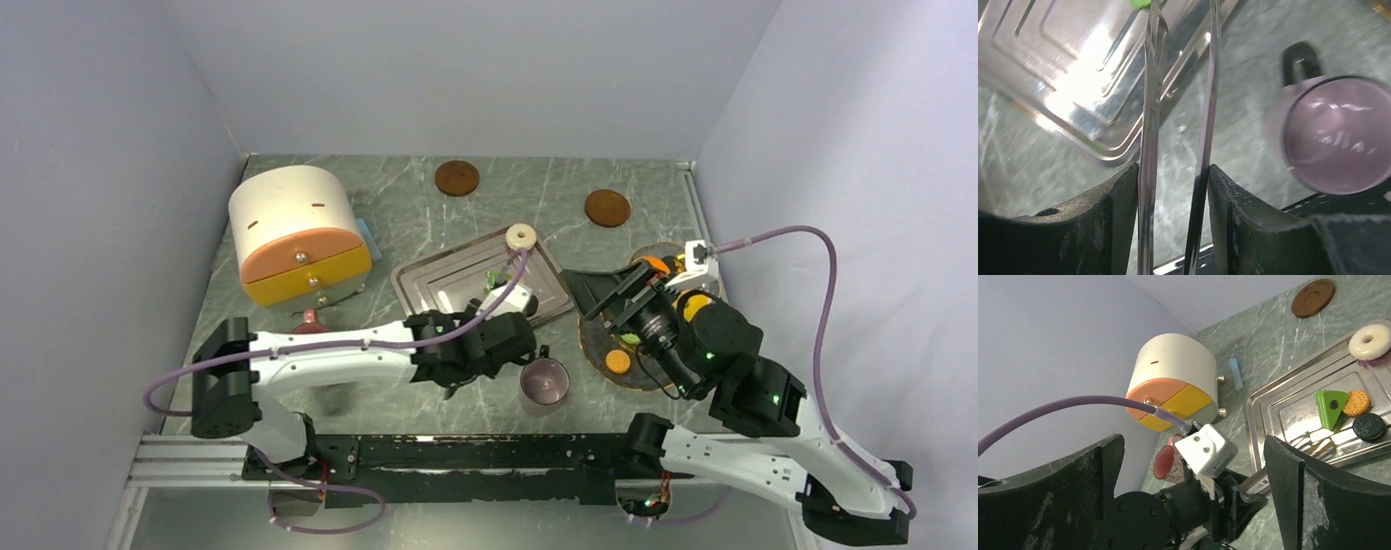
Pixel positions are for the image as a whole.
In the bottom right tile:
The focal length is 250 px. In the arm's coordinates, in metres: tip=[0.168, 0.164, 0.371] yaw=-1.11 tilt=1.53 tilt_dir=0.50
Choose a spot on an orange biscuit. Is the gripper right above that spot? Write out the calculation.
Orange biscuit: pixel (1356, 403)
Going straight down, the gripper lands at: (1382, 532)
Error right in the image ~ 0.042 m (measured in the arm's xy plane; from this camera angle, the point appears left of the landing spot)
Error up in the image ~ 0.201 m
Image right, in the arm's axes = (cos(yaw), sin(yaw)) = (cos(-1.11), sin(-1.11)) = (0.445, -0.896)
Image up, in the arm's axes = (-sin(yaw), cos(yaw)) = (0.896, 0.445)
Move = error right * image right + error up * image up = 0.042 * (0.445, -0.896) + 0.201 * (0.896, 0.445) = (0.199, 0.052) m
Target = tip + move = (0.168, 0.164) + (0.199, 0.052) = (0.367, 0.216) m
Distance to move = sqrt(0.199**2 + 0.052**2) = 0.206 m
Lined up (within 0.02 m)? 0.206 >= 0.02, so no
